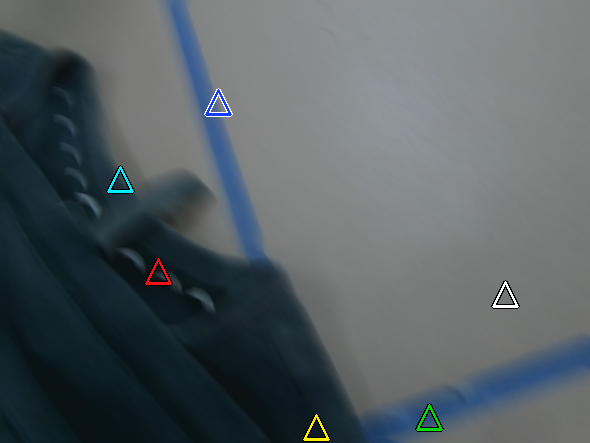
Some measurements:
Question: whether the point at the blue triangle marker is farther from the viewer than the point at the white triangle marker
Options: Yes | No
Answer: Yes

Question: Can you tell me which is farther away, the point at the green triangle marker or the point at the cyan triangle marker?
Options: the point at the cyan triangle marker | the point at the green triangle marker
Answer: the point at the cyan triangle marker

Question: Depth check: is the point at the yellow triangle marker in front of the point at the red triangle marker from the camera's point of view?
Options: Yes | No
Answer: Yes

